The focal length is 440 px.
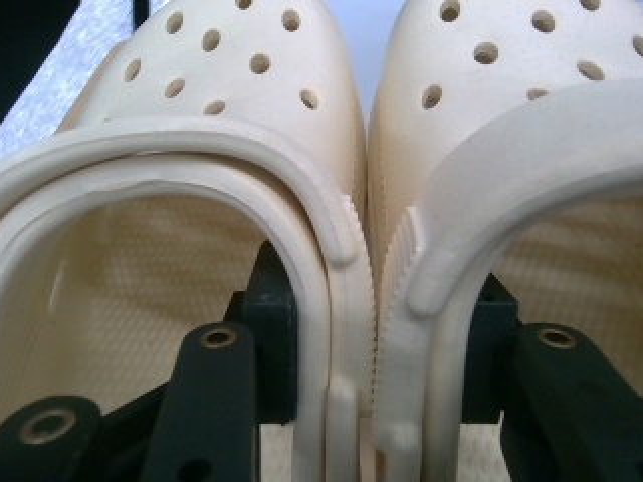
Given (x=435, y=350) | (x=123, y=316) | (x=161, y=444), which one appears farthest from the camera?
(x=123, y=316)

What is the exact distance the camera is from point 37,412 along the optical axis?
0.057 metres

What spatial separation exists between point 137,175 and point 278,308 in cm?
3.4

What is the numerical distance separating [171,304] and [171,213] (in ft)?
0.114

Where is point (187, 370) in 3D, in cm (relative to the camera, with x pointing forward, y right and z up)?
(6.3, -1.9, -1.9)

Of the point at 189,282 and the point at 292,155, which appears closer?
the point at 292,155

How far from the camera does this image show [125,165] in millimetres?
76

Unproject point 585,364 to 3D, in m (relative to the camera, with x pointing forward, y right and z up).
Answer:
(0.065, 0.039, -0.018)

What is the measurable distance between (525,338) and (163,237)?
13.6 centimetres

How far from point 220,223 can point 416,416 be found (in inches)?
4.66

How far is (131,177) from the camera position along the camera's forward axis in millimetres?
76

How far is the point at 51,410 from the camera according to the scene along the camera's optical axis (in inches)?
2.27

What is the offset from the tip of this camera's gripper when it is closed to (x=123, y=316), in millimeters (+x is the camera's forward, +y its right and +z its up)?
(47, -81, -21)

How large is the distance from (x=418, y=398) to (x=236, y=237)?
0.374 ft

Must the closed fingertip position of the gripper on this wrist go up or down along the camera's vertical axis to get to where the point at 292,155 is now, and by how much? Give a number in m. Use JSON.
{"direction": "up", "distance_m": 0.021}

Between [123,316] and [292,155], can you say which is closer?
[292,155]

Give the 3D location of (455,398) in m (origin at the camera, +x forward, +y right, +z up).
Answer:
(0.074, 0.023, -0.027)

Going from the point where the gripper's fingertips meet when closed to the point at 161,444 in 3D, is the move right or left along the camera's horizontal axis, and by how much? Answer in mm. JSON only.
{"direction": "left", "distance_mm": 27}

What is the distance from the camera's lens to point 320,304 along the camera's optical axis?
0.076 m

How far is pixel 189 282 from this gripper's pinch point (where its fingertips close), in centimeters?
8.2

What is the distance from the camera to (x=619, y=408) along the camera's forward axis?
0.181ft

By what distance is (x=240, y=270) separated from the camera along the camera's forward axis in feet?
0.560

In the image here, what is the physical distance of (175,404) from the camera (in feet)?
0.185

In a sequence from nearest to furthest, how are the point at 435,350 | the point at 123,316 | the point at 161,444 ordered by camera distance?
the point at 161,444 → the point at 435,350 → the point at 123,316

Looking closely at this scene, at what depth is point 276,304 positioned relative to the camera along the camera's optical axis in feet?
0.247

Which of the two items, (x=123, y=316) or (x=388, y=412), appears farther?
(x=123, y=316)
